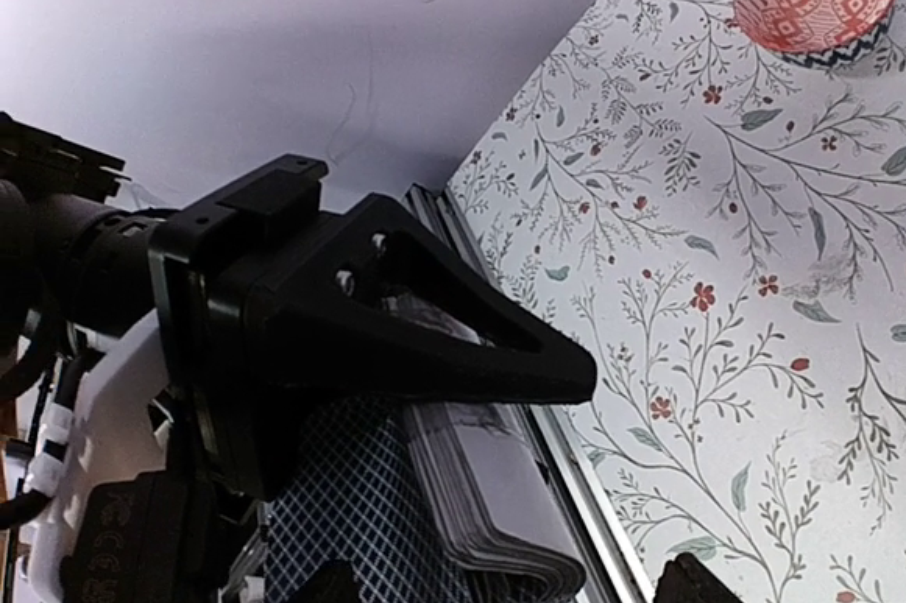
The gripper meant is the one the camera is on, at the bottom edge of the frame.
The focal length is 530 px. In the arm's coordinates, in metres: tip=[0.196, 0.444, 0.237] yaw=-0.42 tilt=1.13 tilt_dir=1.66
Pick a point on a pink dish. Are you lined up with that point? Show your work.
Pink dish: at (813, 0)
Spot straight below the gripper: (558, 582)
Offset right in the picture ≈ 0.121 m
Offset up in the picture ≈ 0.333 m
Picture right, in the arm's axes = (cos(yaw), sin(yaw)) = (cos(-0.42), sin(-0.42)) = (0.913, -0.408)
Picture up, in the arm's axes = (-sin(yaw), cos(yaw)) = (0.408, 0.913)
Move = offset right · picture right + offset up · picture up = 0.121 · (0.913, -0.408) + 0.333 · (0.408, 0.913) = (0.246, 0.255) m
Goal = tip + move = (0.196, 0.444) + (0.246, 0.255) = (0.442, 0.699) m
Length of the move = √(0.246² + 0.255²) = 0.354 m
Lined up (within 0.02 m)? 0.354 ≥ 0.02, so no
